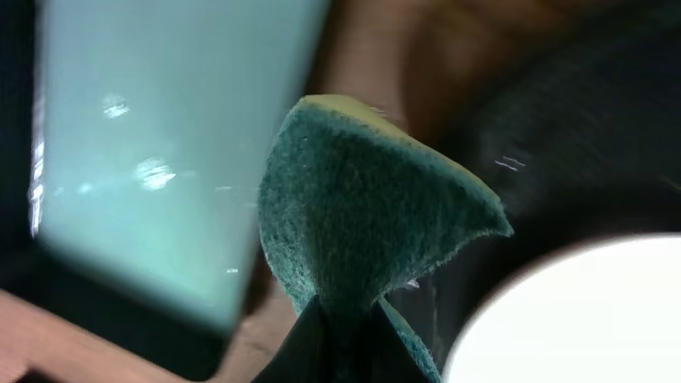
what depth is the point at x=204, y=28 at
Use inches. Roughly 7.5 inches.
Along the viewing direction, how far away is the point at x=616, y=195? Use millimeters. Approximately 167 millimeters.
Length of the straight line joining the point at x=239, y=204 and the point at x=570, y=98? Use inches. About 7.4 inches apart.
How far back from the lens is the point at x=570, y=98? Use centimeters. 16.1 centimeters.
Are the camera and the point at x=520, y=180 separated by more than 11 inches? Nope
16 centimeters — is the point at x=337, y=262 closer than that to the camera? Yep
